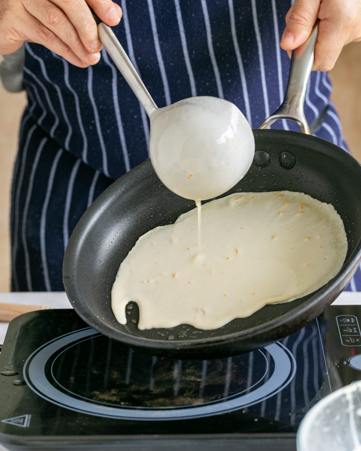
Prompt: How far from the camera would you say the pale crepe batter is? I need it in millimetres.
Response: 690

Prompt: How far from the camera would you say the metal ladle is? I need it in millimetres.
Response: 631

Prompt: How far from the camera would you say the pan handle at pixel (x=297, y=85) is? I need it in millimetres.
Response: 713

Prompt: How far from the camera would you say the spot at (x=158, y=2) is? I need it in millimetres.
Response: 786

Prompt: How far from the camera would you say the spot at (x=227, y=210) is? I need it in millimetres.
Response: 747

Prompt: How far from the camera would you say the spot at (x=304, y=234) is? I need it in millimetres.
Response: 687

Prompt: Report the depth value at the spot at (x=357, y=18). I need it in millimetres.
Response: 726

